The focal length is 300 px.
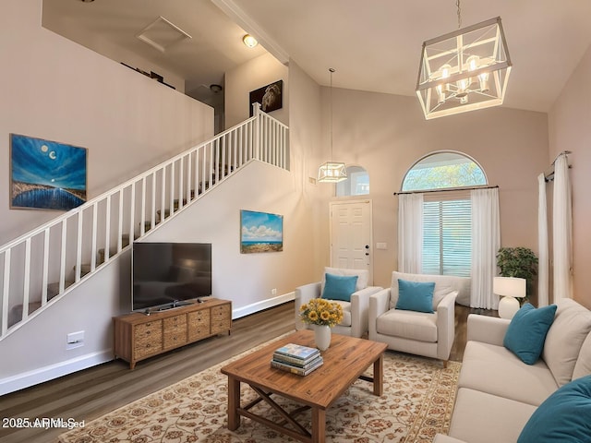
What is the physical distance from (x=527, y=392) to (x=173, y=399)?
2615mm

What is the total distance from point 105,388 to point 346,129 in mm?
6489

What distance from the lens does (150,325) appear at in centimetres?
335

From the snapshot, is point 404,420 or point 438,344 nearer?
point 404,420

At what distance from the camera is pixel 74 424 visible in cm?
227

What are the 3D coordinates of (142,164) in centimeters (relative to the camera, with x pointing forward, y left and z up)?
(495, 249, 93)

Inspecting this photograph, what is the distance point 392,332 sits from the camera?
3.45 m

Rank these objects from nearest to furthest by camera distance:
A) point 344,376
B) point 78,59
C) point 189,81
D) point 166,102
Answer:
point 344,376 → point 78,59 → point 166,102 → point 189,81

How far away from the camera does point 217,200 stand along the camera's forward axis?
482cm

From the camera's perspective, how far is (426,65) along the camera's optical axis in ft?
7.00

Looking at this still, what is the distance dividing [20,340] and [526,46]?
5872 millimetres

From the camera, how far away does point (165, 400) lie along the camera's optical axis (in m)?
2.59

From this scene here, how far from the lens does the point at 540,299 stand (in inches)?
176

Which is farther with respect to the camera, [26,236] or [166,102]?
[166,102]

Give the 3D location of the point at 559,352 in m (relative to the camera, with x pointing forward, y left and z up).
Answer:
(1.96, -1.71, -0.85)

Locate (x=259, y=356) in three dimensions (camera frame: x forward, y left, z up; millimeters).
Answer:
(2445, 294, -1089)

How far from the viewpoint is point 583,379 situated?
1228mm

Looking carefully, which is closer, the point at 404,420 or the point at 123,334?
the point at 404,420

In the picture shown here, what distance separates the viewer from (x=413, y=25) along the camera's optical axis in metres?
3.81

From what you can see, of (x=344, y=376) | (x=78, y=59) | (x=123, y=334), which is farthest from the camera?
(x=78, y=59)

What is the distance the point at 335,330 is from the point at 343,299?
1.55 feet

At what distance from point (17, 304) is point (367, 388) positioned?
380 cm

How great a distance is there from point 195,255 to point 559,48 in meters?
4.81
